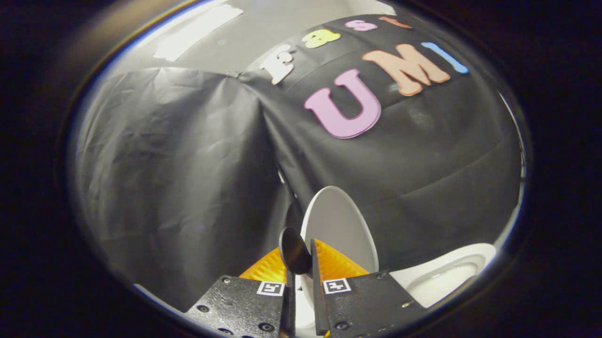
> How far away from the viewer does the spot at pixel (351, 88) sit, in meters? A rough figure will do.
around 0.47 m
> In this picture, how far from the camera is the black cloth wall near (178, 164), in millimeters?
around 366 mm
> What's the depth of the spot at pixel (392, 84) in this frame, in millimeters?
around 393 mm
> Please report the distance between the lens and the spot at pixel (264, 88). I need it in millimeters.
around 723 mm
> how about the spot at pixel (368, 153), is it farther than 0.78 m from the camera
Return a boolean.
false
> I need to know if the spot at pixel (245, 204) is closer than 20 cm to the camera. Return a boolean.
false
